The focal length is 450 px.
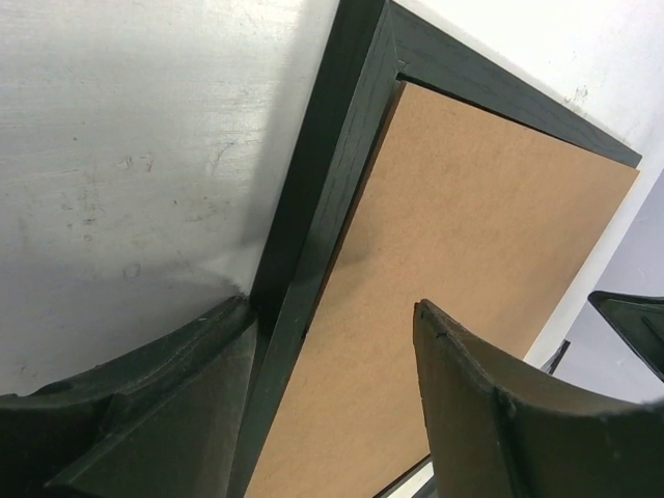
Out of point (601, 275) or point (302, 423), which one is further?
point (601, 275)

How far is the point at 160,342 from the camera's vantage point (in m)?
0.101

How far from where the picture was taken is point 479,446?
0.072m

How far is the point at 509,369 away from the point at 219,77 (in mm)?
90

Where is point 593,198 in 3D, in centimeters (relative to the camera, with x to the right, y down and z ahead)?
(23.5, -4.5, 39.5)

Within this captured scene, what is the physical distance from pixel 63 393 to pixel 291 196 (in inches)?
3.26

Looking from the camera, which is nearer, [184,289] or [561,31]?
[184,289]

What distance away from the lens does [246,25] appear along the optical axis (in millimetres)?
104

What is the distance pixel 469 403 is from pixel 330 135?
8.2 centimetres

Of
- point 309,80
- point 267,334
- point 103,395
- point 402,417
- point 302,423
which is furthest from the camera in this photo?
point 402,417

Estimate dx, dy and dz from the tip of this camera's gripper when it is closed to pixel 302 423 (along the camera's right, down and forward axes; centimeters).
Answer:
(-1.2, 5.8, 4.7)

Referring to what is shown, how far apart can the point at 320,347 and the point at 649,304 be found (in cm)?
38.5

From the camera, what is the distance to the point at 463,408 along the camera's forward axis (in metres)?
0.083

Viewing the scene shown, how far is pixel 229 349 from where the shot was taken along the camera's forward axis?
0.399ft

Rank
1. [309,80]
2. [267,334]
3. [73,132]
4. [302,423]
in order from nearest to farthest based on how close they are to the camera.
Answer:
1. [73,132]
2. [309,80]
3. [267,334]
4. [302,423]

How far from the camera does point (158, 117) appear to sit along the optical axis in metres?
0.100

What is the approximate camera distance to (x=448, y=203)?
0.199 m

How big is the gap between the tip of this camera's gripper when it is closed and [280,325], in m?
0.018

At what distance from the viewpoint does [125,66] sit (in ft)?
0.298

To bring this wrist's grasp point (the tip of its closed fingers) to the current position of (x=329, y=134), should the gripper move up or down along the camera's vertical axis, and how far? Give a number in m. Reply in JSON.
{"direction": "up", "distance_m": 0.052}

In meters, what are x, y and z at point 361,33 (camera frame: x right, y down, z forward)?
(0.008, -0.057, 0.120)

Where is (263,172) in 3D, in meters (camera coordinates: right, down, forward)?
(-0.020, -0.022, 0.129)

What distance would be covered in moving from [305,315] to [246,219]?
45mm

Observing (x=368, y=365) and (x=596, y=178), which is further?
(x=596, y=178)

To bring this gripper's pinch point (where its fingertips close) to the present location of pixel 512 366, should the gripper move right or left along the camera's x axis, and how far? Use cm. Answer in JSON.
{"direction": "right", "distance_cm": 3.6}

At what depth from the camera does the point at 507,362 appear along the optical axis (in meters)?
0.090

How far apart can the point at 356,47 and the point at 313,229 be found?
0.176 feet
